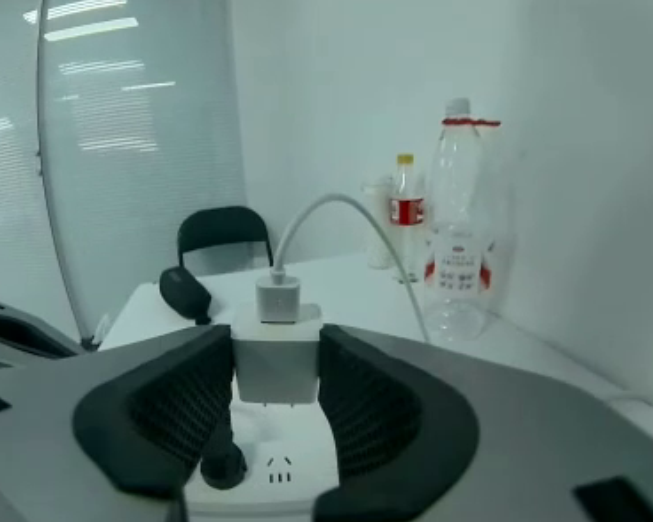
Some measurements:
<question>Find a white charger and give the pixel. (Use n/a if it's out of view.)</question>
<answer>(275,366)</answer>
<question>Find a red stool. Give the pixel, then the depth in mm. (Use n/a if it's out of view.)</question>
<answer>n/a</answer>
